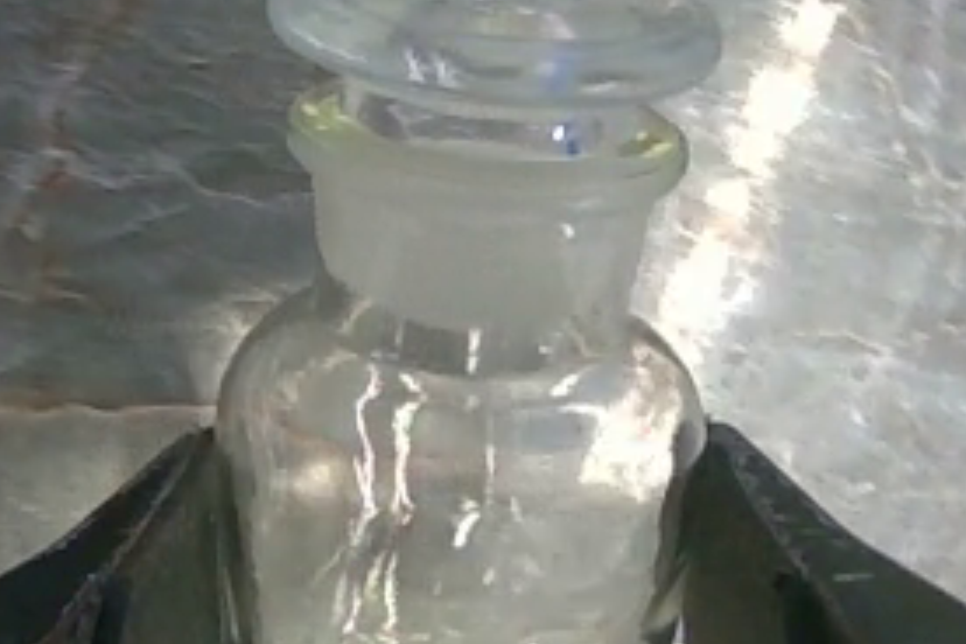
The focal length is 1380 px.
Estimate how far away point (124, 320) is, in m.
0.148
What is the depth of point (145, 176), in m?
0.143
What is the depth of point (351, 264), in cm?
12.0
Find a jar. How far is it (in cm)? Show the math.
Position in the image: (460, 428)
Endpoints: (219, 425), (681, 483)
Apparent size = sqrt((681 - 219)**2 + (483 - 425)**2) = 466 px
True size ~ 4.4 cm
Distance = focal length * true size / apparent size = 1380 * 4.4 / 466 = 13.0 cm
